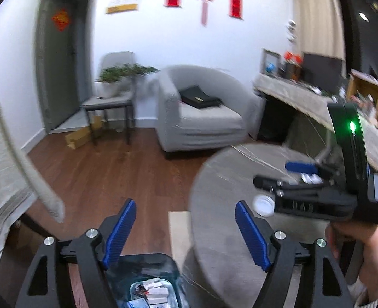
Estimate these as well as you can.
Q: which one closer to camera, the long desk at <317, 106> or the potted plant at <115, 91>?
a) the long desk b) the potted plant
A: a
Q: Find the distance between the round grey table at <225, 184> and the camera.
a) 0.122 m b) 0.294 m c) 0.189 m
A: b
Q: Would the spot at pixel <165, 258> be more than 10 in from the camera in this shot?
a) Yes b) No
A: a
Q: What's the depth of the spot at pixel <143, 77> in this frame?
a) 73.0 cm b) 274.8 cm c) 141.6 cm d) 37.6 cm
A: c
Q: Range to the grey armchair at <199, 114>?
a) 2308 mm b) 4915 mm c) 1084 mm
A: c
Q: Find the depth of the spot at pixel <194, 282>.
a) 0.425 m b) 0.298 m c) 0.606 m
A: a
